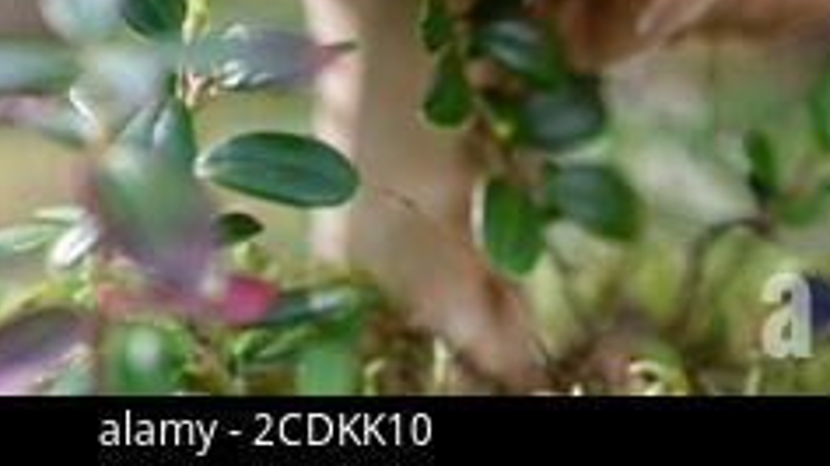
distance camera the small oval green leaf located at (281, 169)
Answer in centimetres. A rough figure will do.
26 cm.

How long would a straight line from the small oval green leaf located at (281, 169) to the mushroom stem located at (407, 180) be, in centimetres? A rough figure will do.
5 cm.

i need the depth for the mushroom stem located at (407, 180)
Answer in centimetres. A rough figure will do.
31 cm.

